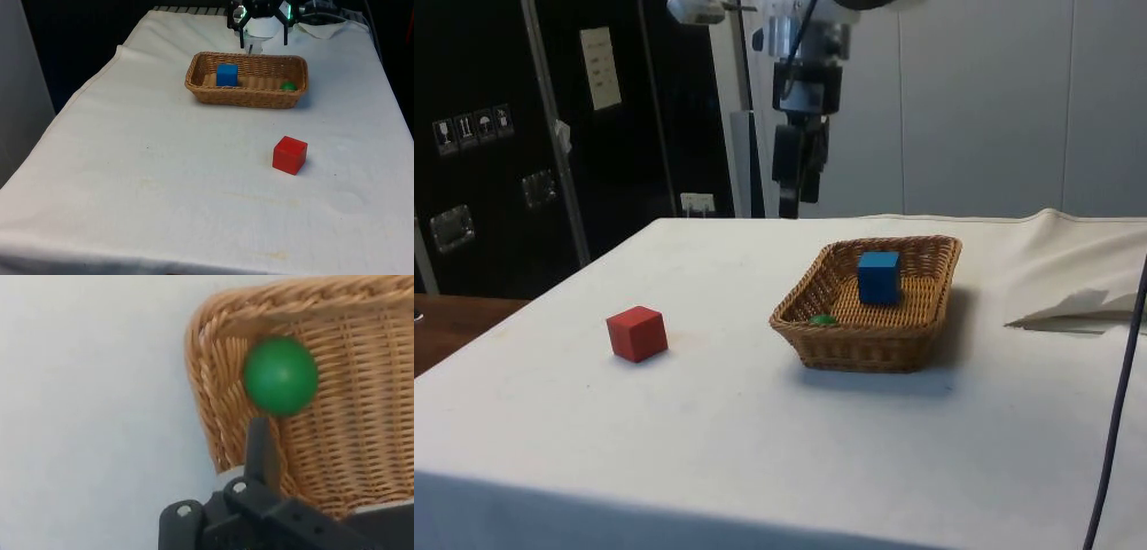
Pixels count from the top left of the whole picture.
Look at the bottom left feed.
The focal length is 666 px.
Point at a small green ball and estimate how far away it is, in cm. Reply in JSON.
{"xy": [280, 376], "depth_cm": 37.7}
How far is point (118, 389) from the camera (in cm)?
44.0
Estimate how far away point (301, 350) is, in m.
0.38
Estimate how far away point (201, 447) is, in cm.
45.9
